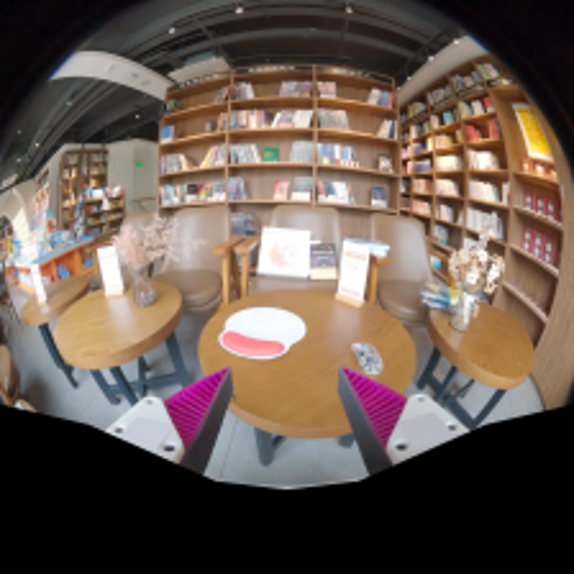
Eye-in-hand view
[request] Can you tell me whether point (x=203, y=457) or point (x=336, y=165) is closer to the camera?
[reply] point (x=203, y=457)
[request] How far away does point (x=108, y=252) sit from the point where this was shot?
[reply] around 71.3 centimeters
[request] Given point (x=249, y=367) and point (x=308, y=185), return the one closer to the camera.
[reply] point (x=249, y=367)
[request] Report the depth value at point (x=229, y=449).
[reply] around 71.0 centimeters
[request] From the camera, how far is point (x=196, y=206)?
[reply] around 239.2 centimeters
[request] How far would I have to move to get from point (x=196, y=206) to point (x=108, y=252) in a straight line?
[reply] around 189.1 centimeters
